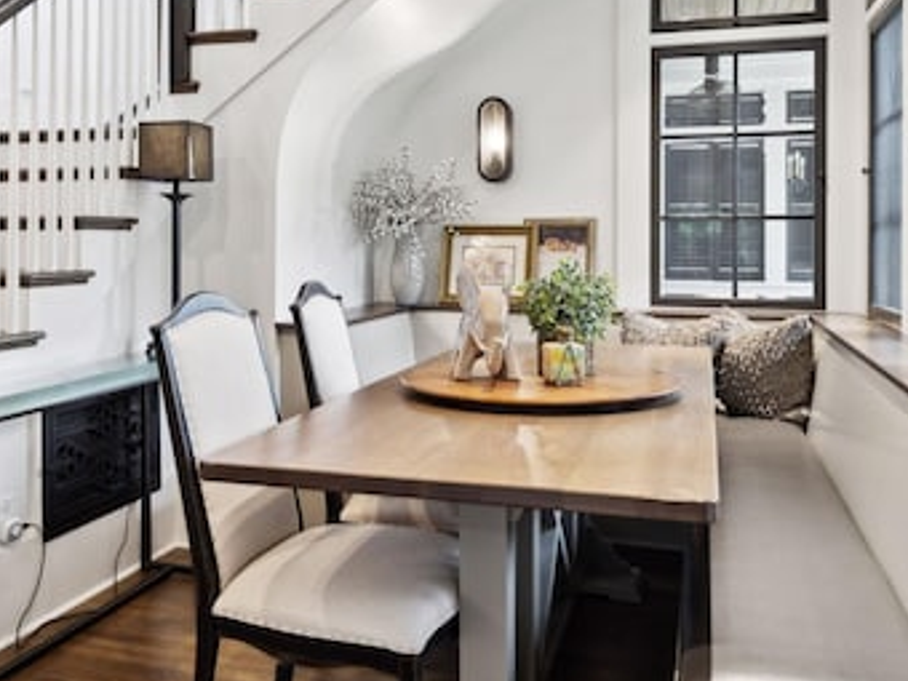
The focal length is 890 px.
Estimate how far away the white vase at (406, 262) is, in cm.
458.6
